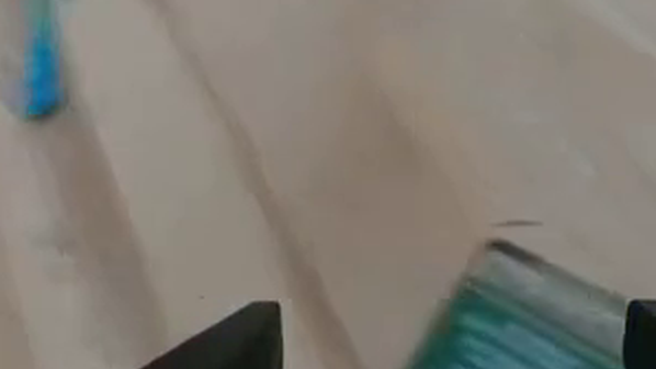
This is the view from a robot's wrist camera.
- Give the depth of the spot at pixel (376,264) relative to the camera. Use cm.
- 19.9 cm
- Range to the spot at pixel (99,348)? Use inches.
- 8.7 in
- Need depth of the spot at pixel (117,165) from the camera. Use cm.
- 25.2 cm
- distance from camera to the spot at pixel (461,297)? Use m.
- 0.143 m
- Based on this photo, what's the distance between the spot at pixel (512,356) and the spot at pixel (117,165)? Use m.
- 0.165 m
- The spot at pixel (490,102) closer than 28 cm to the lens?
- yes
